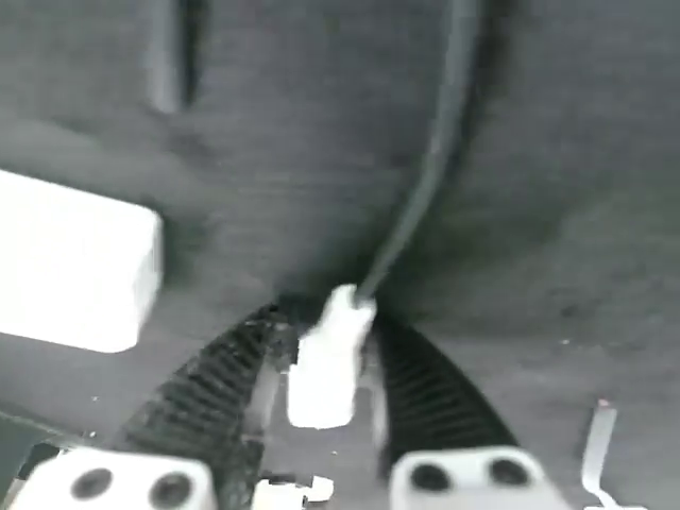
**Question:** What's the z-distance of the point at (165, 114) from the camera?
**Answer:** 8.5 cm

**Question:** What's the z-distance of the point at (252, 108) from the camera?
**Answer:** 8.1 cm

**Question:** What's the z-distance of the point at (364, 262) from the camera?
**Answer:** 10.9 cm

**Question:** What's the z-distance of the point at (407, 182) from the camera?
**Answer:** 8.9 cm

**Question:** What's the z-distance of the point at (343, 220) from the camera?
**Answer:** 9.9 cm

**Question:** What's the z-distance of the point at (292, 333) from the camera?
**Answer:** 12.0 cm

